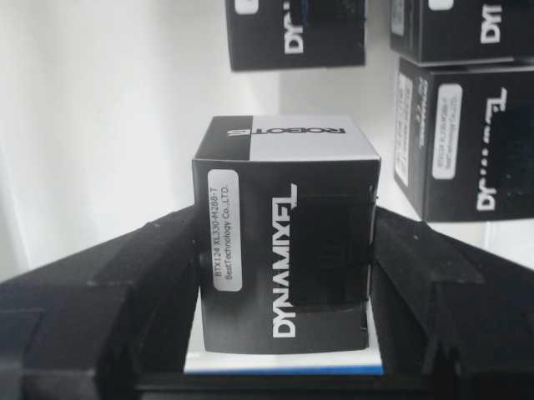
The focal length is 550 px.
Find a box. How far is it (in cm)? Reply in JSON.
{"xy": [286, 183], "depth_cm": 13.2}
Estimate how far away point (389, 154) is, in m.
0.252
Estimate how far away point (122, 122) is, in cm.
24.8
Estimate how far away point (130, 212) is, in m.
0.266
